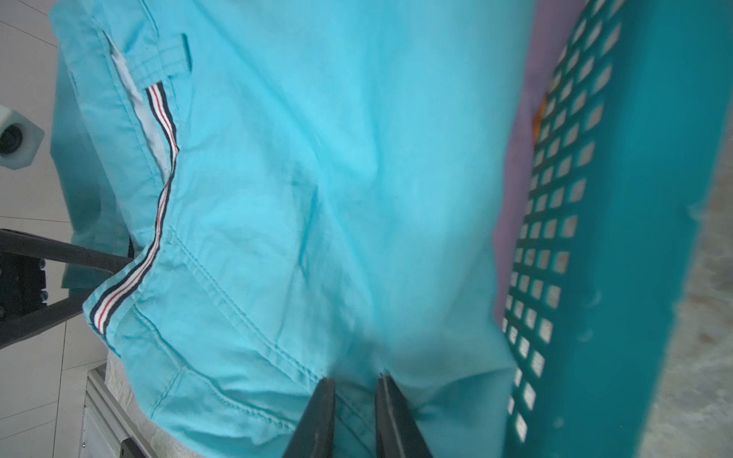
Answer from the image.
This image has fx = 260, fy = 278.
Pixel column 160, row 132 appears at a camera distance of 156 millimeters.
The difference in camera distance, pixel column 75, row 381 minus pixel column 396, row 134, is 438 millimeters.
In the real scene, pixel column 160, row 132 and pixel column 236, row 234 are separated by 96 millimeters, point to point.
From where the picture was taken, pixel column 120, row 102 is about 169 millimeters away.
The estimated depth of pixel column 166, row 207 from the camera is 142 millimeters.
Pixel column 236, row 234 appears at a camera distance of 116 millimeters.
The range from the camera to pixel column 192, row 86 is 122 millimeters.
